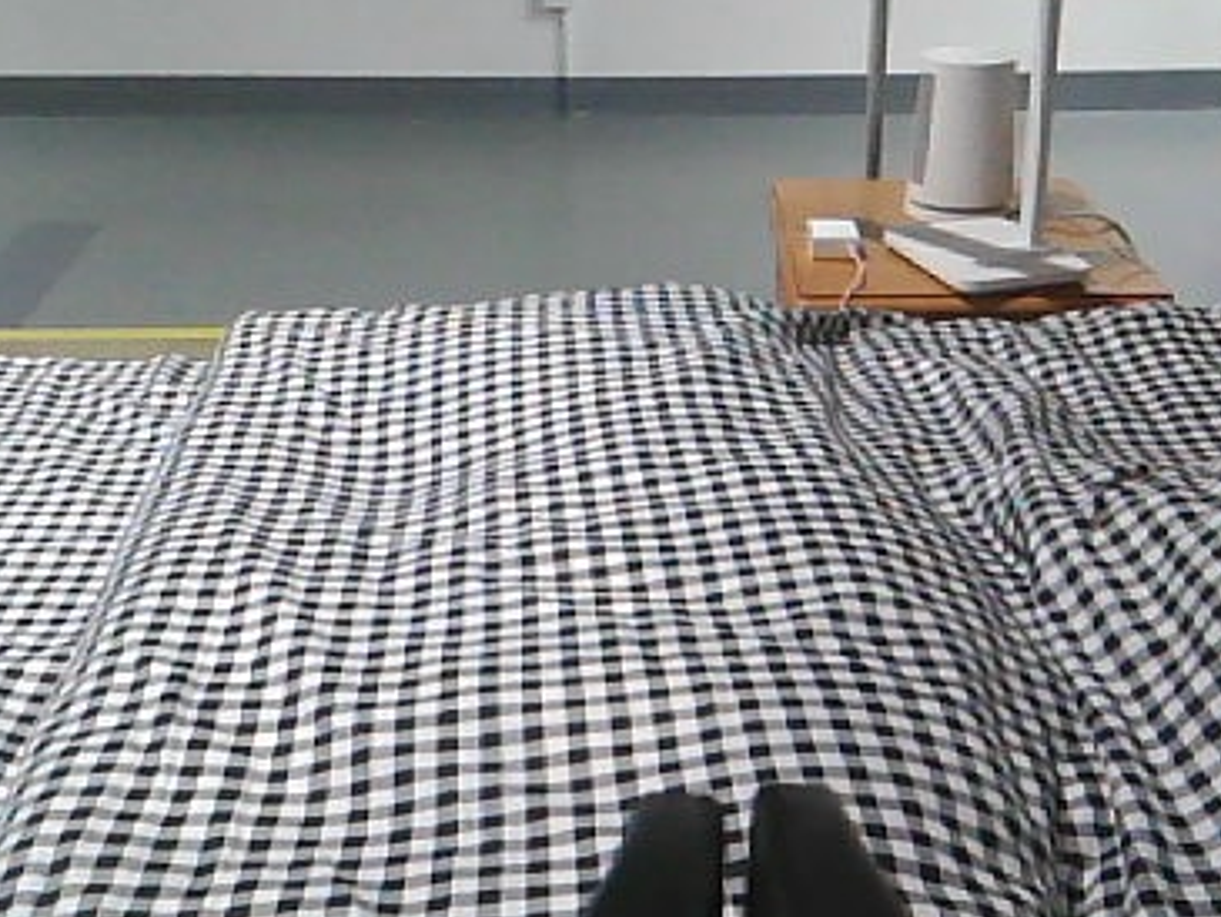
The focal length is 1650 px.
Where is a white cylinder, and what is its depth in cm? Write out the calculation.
Location: (968, 92)
Edge pixels: (959, 210), (968, 53)
Apparent size = sqrt((968 - 959)^2 + (210 - 53)^2) = 157 px
Real size: about 17.7 cm
Depth = focal length * real size / apparent size = 1650 * 17.7 / 157 = 186.0 cm
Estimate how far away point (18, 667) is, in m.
1.02
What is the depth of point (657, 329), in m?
1.34
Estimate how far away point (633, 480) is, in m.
1.09
